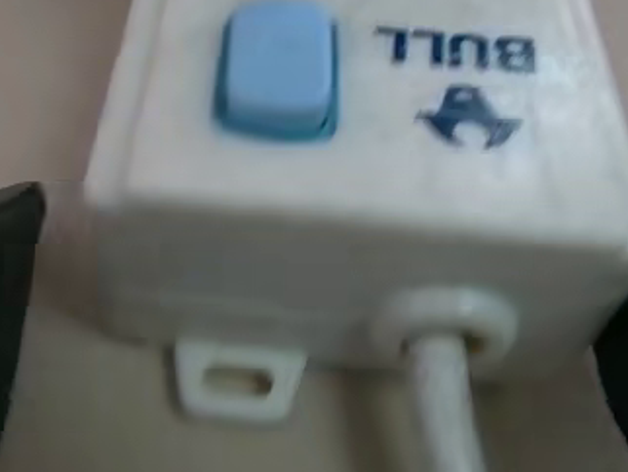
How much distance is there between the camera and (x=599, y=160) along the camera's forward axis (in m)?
0.084

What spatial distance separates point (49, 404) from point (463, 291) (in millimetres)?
49

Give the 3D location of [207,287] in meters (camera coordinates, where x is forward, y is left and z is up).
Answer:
(0.085, 0.012, -0.006)

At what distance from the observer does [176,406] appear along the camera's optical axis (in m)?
0.093

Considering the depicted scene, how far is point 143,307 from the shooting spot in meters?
0.088

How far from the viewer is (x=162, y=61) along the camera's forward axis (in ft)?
0.274

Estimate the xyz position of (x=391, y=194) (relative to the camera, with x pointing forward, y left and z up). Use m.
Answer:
(0.078, -0.008, 0.004)

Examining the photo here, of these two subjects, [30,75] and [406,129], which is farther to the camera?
[30,75]

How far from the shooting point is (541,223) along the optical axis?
7.8 cm

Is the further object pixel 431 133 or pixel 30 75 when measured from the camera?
pixel 30 75

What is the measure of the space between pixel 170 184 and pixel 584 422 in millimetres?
59

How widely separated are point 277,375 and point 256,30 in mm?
41

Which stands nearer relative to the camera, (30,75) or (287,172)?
(287,172)

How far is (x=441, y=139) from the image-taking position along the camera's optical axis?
8.3 cm

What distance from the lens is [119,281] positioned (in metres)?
0.084

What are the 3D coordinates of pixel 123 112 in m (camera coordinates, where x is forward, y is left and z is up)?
(0.080, 0.020, 0.013)

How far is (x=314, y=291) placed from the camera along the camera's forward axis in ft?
0.279

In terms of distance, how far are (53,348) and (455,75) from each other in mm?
58

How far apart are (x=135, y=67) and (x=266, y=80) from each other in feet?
0.051

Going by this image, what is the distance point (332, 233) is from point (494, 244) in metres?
0.016

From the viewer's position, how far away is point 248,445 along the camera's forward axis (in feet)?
0.303
